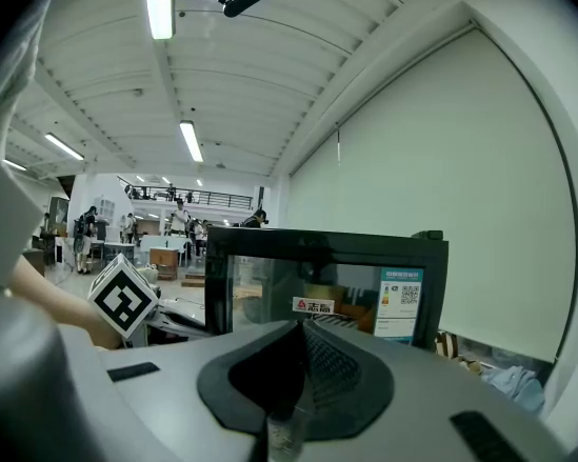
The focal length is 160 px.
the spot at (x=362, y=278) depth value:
0.21 m.
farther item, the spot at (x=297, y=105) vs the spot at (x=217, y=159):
The spot at (x=217, y=159).
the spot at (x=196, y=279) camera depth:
3.28 m.
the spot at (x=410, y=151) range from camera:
0.86 m.
